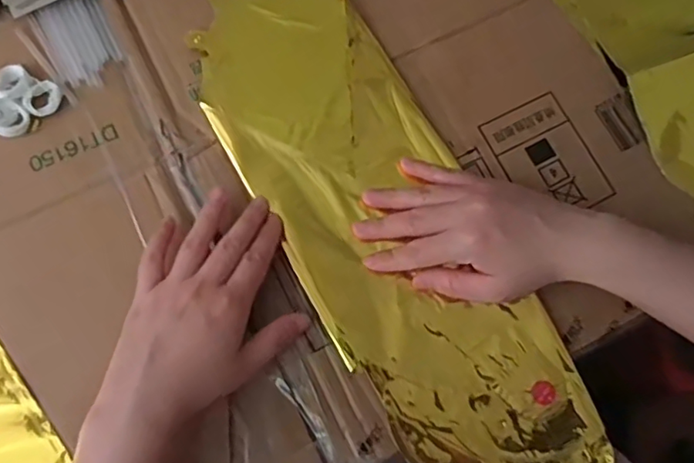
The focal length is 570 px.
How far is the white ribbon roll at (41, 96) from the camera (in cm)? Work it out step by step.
Edge pixels: (57, 84), (30, 113)
True size ~ 2.9 cm
Size in the image = sqrt((57 - 30)**2 + (113 - 84)**2) = 40 px
Depth = focal length * true size / size in the image = 570 * 2.9 / 40 = 41.3 cm
